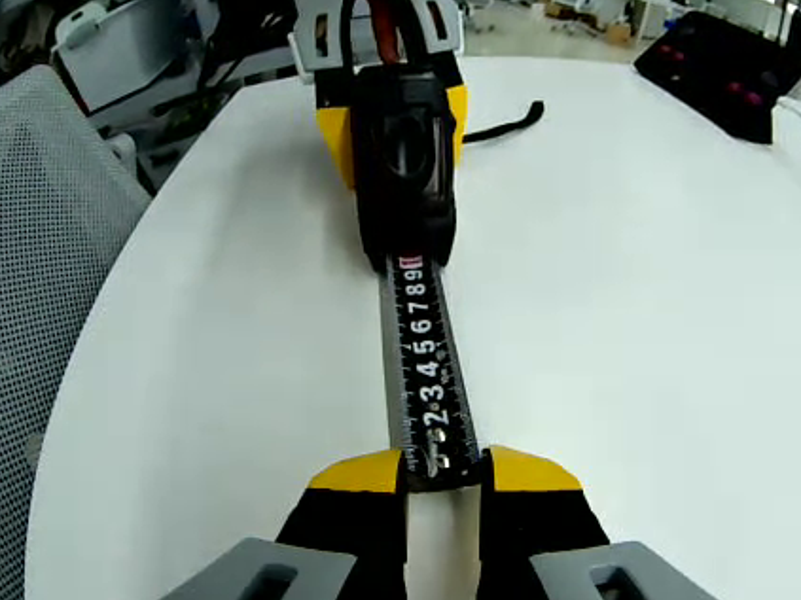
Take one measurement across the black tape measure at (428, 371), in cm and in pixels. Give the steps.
Real size: about 2.2 cm
Edge pixels: (398, 377), (460, 366)
Size in pixels = sqrt((460 - 398)^2 + (377 - 366)^2) = 63 px
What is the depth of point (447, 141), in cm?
17.4
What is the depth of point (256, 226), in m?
0.222
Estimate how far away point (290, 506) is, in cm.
10.8
